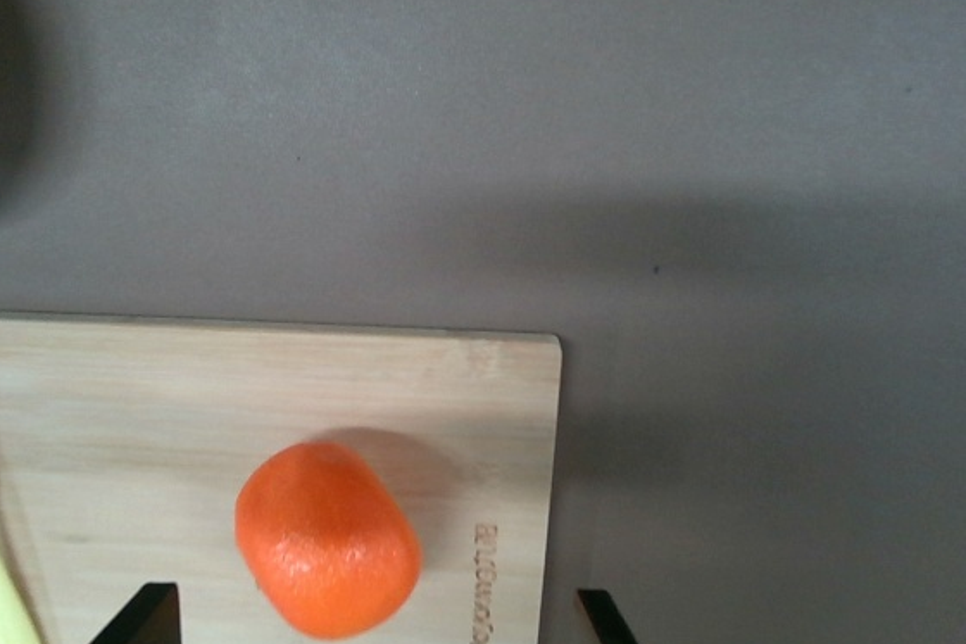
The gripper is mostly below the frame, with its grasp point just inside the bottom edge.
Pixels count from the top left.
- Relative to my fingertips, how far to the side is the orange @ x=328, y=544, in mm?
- Best guess: 22 mm left.
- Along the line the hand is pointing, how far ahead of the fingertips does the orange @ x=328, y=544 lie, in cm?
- Something like 6.9 cm.
